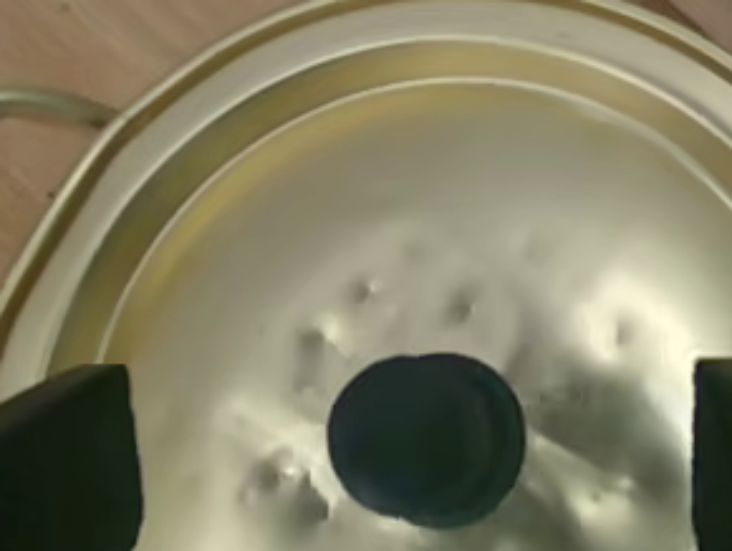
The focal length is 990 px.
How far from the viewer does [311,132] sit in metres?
0.189

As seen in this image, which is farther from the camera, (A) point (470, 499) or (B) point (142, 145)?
(B) point (142, 145)

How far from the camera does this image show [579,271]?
17.0cm

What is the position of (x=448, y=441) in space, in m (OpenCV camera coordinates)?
(0.012, 0.024, 0.145)

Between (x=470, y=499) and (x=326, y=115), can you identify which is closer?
(x=470, y=499)

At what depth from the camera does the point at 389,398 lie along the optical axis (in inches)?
5.78

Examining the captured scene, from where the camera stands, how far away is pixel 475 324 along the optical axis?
17.0 cm

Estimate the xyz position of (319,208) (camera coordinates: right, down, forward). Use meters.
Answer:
(-0.008, -0.013, 0.185)

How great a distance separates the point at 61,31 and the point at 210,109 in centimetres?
11.9

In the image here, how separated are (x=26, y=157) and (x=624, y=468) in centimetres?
19.2

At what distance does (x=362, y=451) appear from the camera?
147 mm

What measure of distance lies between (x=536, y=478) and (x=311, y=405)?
4.0 cm

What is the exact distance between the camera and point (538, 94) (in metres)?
0.181

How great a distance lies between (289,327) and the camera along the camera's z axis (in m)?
0.180

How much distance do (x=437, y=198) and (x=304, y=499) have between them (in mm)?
56

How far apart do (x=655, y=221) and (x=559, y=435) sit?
0.041 metres

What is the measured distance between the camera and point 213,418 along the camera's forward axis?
0.182 meters

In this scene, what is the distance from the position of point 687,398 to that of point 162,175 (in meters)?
0.103

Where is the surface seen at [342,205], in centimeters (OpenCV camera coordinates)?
(-0.4, -1.3, 18.4)

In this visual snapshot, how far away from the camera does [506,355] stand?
0.167 m
